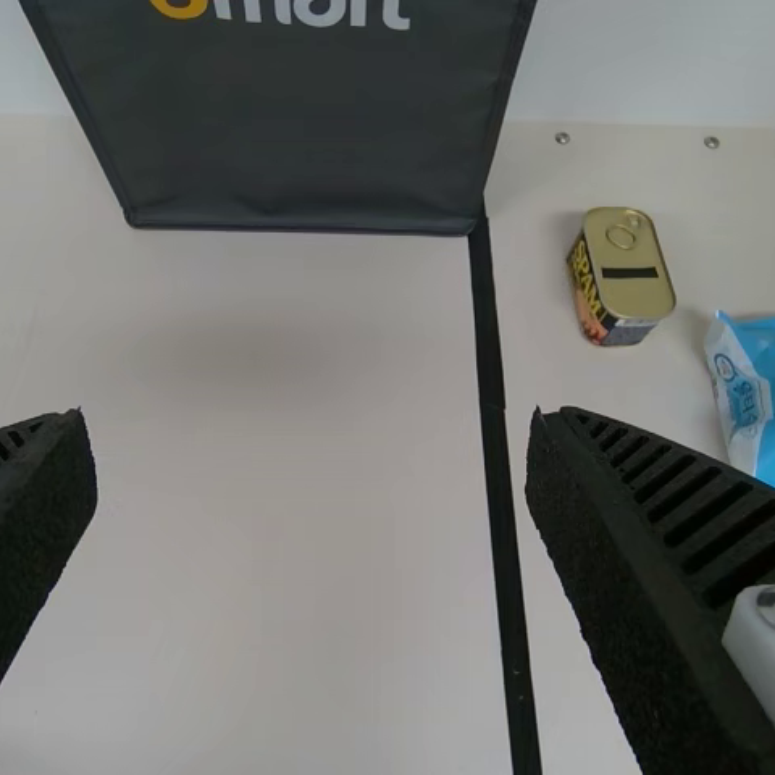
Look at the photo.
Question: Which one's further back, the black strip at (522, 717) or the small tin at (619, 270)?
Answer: small tin

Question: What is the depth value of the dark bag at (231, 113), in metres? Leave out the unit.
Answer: 0.438

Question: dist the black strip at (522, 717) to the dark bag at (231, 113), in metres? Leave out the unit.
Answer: 0.439

